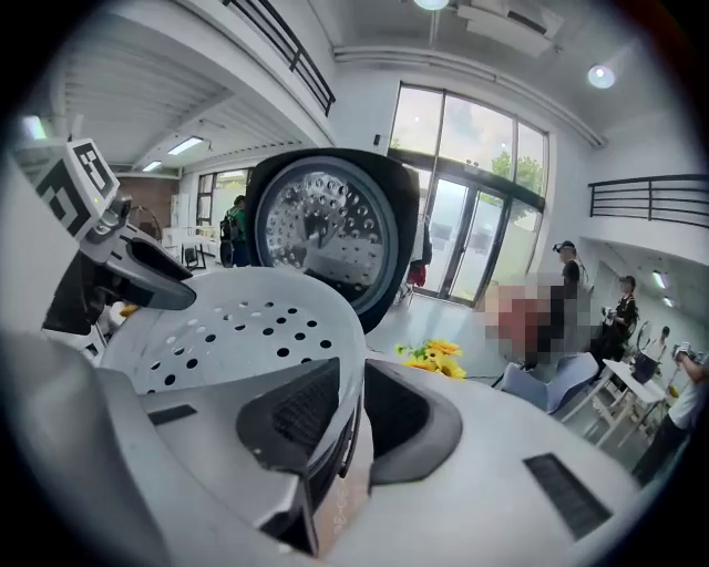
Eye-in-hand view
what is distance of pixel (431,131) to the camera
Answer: ~235 cm.
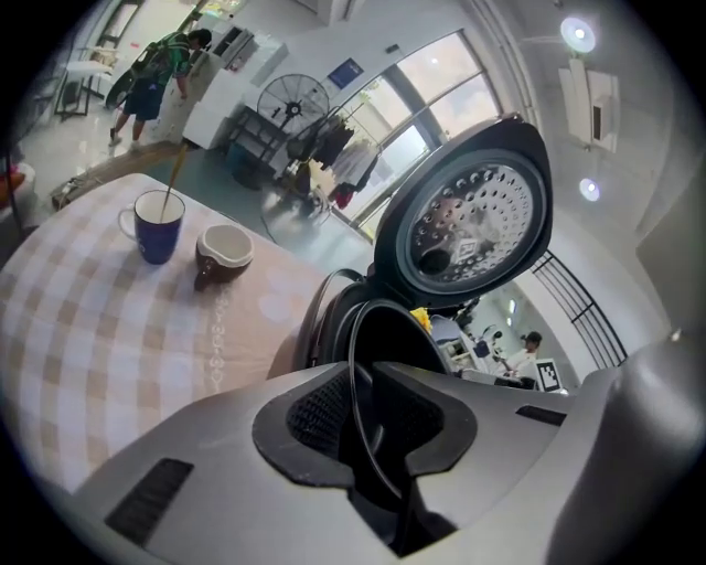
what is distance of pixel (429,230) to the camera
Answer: ~20 cm.
